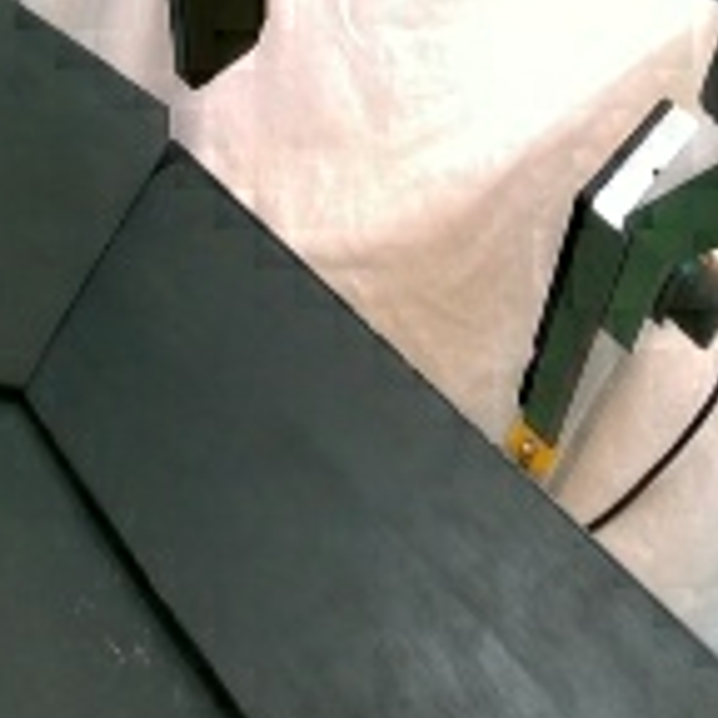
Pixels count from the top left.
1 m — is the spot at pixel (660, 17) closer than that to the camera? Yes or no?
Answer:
Yes
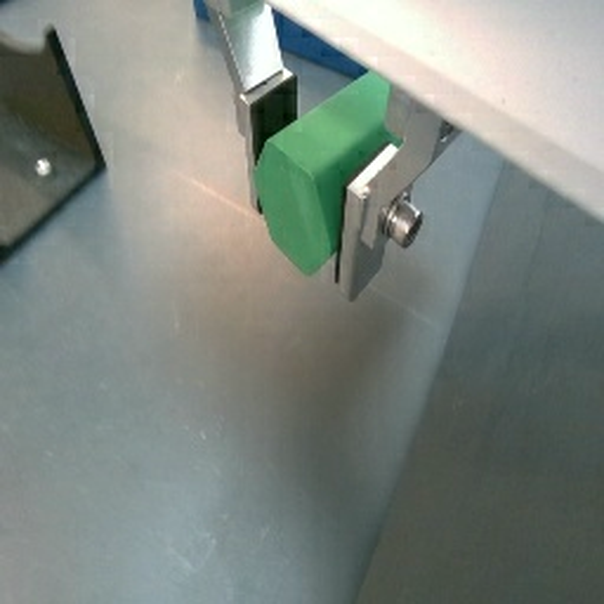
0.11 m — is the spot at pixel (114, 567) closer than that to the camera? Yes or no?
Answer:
No
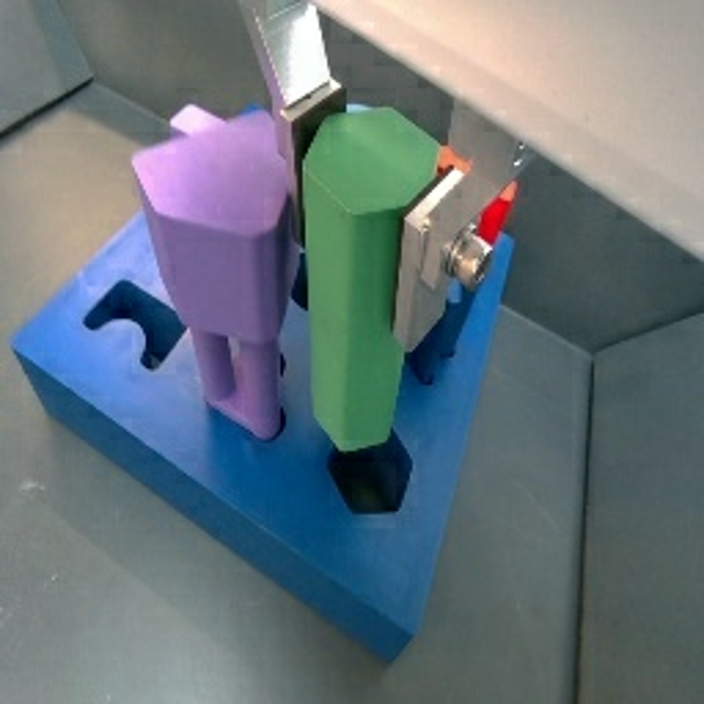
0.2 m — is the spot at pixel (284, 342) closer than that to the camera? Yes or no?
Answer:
No
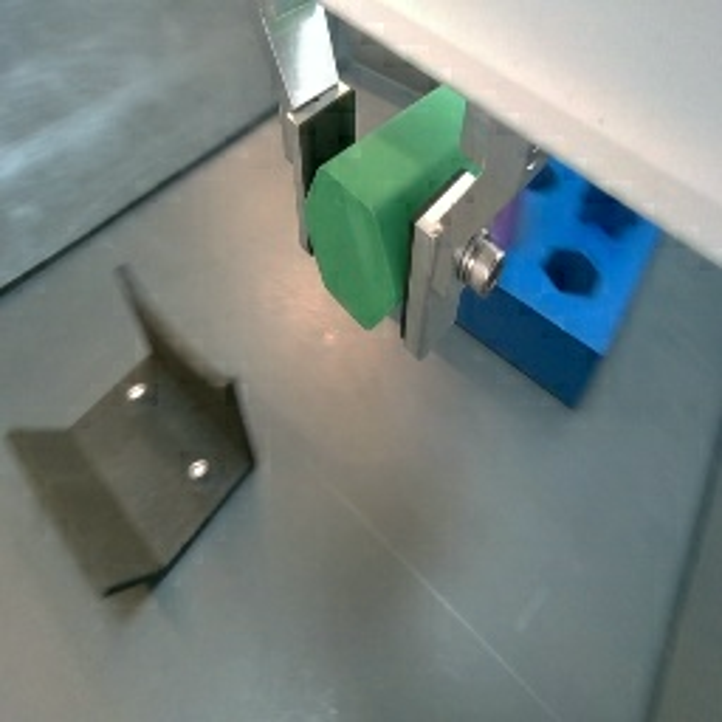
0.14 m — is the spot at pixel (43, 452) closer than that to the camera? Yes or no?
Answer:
No
